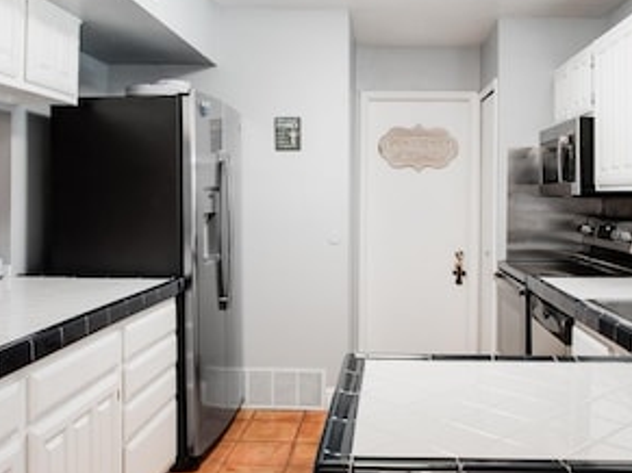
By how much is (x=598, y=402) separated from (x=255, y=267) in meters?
2.90

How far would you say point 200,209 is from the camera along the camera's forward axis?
9.92 feet

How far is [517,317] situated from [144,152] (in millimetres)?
2147

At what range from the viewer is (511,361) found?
1.39m

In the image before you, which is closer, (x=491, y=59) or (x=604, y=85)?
(x=604, y=85)

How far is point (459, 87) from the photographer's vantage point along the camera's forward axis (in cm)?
456

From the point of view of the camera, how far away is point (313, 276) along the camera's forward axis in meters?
3.84

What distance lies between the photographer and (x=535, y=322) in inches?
118

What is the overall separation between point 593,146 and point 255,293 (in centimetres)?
216

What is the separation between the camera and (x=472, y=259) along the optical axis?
174 inches

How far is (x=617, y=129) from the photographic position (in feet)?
8.75

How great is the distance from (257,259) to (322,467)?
300cm

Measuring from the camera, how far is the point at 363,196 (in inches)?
177

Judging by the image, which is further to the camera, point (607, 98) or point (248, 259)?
point (248, 259)

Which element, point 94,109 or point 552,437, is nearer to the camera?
point 552,437

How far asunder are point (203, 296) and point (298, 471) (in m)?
0.96

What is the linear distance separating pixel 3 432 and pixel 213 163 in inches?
69.4

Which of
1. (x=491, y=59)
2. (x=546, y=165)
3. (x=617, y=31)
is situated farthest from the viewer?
(x=491, y=59)

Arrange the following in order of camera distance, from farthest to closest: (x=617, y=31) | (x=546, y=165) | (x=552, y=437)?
(x=546, y=165)
(x=617, y=31)
(x=552, y=437)

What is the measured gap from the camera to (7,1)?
2334mm

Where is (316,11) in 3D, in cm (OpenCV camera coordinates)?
(1, -141, 372)

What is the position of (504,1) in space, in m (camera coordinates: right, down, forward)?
(1.12, -1.39, 3.42)

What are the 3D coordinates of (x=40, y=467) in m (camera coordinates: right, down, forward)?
(-0.76, 0.64, 1.87)
